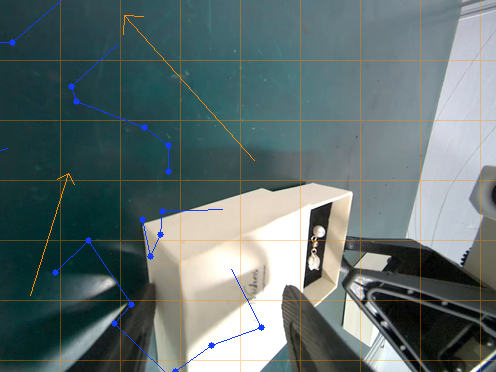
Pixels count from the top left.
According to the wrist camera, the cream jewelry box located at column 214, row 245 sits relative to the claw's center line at 0.033 metres up.
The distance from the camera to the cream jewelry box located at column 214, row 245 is 0.077 metres.
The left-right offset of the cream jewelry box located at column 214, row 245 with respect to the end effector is 0.002 metres to the left.
